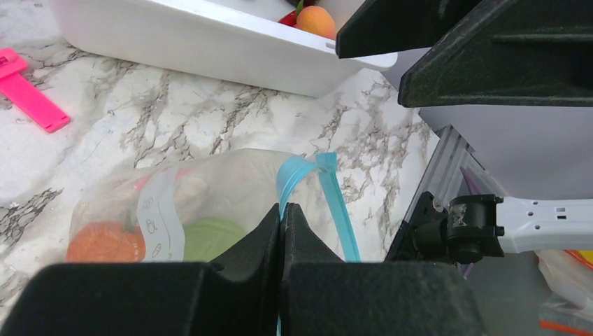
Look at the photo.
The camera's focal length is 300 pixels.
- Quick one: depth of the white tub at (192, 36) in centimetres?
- About 32.8 cm.
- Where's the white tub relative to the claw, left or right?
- Left.
